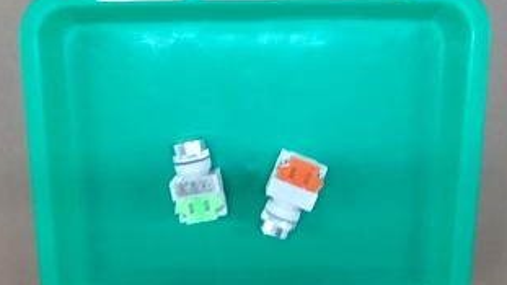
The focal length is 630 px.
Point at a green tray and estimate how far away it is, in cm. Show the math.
Position in the image: (357, 75)
Opposite edges: (31, 159), (480, 159)
Span in pixels = 480 - 31 = 449 px
True span ≈ 33.1 cm
Distance from the camera = focal length · true span / span in pixels = 630 · 33.1 / 449 = 46.4 cm
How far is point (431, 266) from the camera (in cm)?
50.0
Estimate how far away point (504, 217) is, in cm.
49.6
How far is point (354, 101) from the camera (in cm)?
48.1
